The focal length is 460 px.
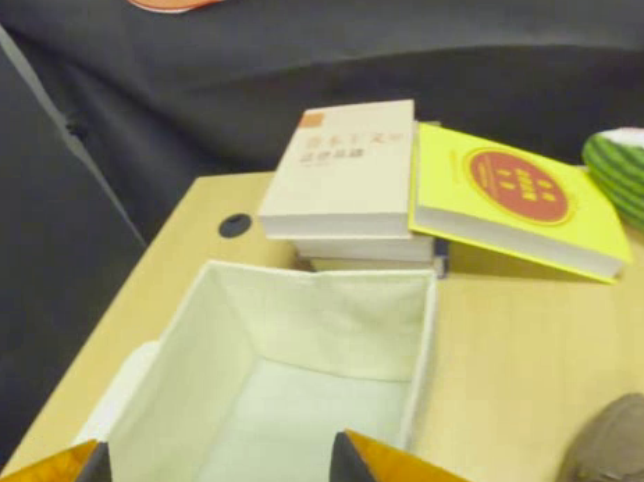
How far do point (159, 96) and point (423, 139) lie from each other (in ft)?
1.650

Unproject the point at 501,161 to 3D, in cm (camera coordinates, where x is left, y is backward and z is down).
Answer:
(-22.5, -52.7, -11.2)

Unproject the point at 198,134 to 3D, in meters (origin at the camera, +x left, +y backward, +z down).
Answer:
(0.224, -0.814, -0.235)

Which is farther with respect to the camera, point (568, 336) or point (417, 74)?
point (417, 74)

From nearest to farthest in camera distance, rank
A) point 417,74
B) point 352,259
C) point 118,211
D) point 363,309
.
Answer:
point 363,309 < point 352,259 < point 417,74 < point 118,211

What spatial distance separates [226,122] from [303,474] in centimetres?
66.7

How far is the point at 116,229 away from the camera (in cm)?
89.5

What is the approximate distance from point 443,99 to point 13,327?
91.9 cm

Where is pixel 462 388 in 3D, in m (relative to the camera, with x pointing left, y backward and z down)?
(-0.141, -0.402, 0.155)

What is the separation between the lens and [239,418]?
16.26 inches

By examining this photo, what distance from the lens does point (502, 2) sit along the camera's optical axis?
1.825 feet

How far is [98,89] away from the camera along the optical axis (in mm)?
772

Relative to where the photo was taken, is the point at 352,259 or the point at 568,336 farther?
the point at 352,259

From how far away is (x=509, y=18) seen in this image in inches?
22.54

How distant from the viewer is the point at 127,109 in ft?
2.619

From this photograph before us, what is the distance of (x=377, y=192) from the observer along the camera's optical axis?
1.570ft

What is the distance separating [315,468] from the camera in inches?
14.03

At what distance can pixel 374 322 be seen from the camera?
0.360 metres

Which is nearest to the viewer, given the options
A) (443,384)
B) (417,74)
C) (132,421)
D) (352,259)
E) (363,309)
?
(132,421)

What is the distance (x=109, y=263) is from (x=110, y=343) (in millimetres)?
407

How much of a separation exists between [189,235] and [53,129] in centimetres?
41.6

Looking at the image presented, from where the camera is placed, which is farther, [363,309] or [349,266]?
[349,266]

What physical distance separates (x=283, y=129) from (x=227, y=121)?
0.340 feet
